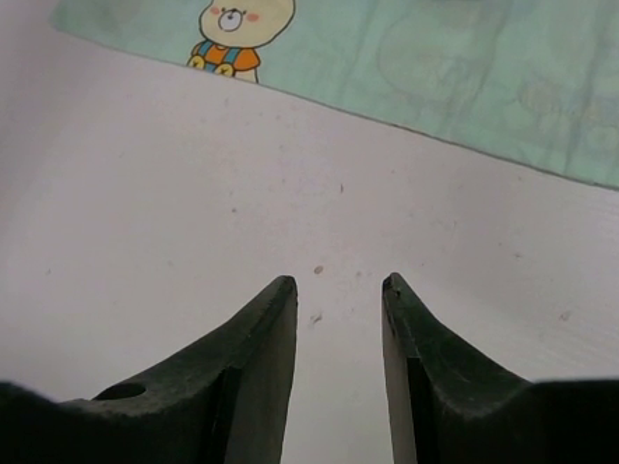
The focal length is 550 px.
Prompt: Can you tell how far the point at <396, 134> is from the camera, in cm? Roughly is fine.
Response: 30 cm.

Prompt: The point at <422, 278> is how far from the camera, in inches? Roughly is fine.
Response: 11 in.

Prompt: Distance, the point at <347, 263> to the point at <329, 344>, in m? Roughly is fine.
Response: 0.04 m.

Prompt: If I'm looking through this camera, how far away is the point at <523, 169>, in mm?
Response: 260 mm.

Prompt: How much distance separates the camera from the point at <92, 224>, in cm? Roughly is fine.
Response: 40 cm.

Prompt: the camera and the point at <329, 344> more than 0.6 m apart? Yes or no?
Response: No.

